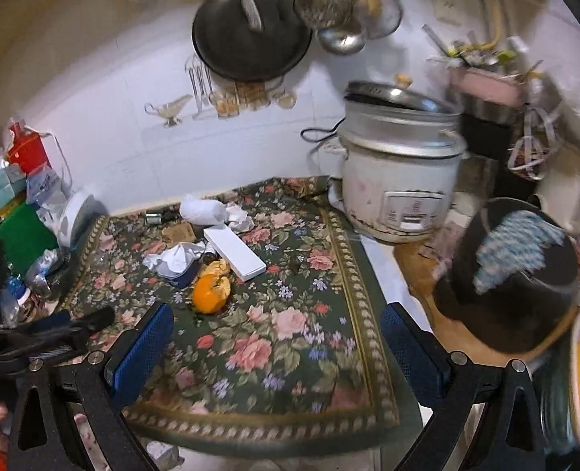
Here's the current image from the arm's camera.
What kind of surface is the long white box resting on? It is resting on a dark tablecloth with a floral pattern.
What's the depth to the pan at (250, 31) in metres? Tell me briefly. Depth: 0.335 meters.
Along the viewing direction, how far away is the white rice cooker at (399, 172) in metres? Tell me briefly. 0.351 meters, roughly.
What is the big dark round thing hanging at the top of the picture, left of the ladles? It is a large black pan hanging on the wall.
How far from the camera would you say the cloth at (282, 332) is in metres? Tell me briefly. Roughly 0.349 meters.
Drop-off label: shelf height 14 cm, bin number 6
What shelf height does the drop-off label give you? 14 cm
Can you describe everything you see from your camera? I see a cluttered kitchen corner with a few items, including a long white box and something orange, grouped on a patterned cover. A large pale pot-shaped appliance and a dark bin-like container are on the right, and pans and utensils hang on the white wall behind. Parts of a black gripper show at the lower left and lower right.
